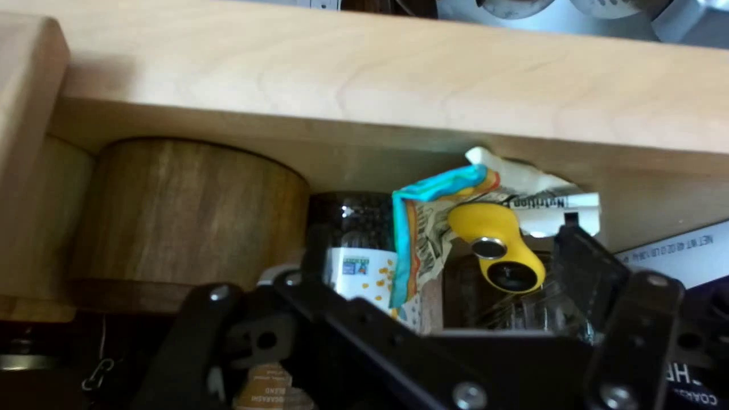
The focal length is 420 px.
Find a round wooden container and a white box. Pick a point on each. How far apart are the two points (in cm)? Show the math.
Round wooden container: pixel (188, 211), depth ≈ 15.2 cm
White box: pixel (680, 258), depth ≈ 24.5 cm
Offset in the image plane ≈ 25.0 cm
Depth offset = 24.5 − 15.2 = 9.3 cm
Total distance = √(offset in the image plane² + depth offset²) = √(25.0² + 9.3²) = 26.7 cm
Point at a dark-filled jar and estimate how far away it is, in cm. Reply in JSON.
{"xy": [362, 225], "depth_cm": 20.9}
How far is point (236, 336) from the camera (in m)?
0.11
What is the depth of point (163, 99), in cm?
12.9
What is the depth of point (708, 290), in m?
0.23
